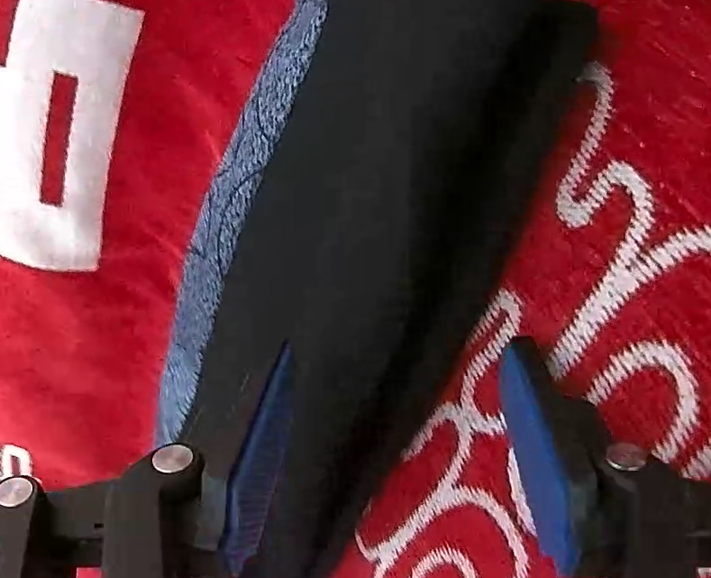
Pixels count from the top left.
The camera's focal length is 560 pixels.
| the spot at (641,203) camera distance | 0.092 metres. |
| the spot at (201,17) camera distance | 0.249 metres. |
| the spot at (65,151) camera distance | 0.270 metres. |
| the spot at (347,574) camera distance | 0.169 metres. |
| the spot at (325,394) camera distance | 0.153 metres. |
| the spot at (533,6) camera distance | 0.106 metres. |
